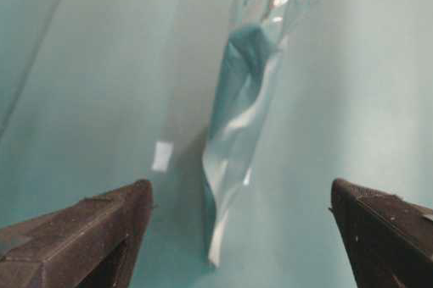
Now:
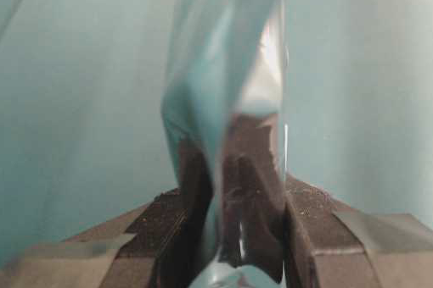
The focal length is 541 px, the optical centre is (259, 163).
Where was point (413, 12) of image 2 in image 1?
[340, 42]
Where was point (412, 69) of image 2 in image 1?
[337, 77]
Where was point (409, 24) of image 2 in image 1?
[337, 49]
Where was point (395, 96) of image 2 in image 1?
[325, 93]
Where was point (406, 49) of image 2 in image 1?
[334, 65]
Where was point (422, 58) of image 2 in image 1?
[343, 71]
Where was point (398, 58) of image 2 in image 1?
[328, 70]
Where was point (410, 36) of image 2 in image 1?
[337, 56]
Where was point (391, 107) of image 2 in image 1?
[322, 99]
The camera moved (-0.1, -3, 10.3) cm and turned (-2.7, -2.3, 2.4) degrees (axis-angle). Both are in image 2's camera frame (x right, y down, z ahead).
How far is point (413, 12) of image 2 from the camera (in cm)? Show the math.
Match in image 1: (340, 42)
Lens distortion: small
With the camera's turn undone = (340, 42) rotated by (2.7, 2.3, -2.4) degrees = (358, 10)
Parallax in x = 358 - 413 = -55 px
Pixels from centre = 358 - 259 = 99 px
Depth = (focal length · move right - pixels from centre · move ahead) / parallax = (541 · (-0.1) - 99 · 10.3) / (-55) = (-54.1 - 1019.7) / (-55) = -1073.8 / (-55) = 19.5 cm
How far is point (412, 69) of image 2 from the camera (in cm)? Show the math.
Match in image 1: (337, 77)
Lens distortion: small
With the camera's turn undone = (337, 77) rotated by (2.7, 2.3, -2.4) degrees = (356, 46)
Parallax in x = 356 - 412 = -56 px
Pixels from centre = 356 - 259 = 97 px
Depth = (focal length · move right - pixels from centre · move ahead) / parallax = (541 · (-0.1) - 97 · 10.3) / (-56) = (-54.1 - 999.1) / (-56) = -1053.2 / (-56) = 18.8 cm
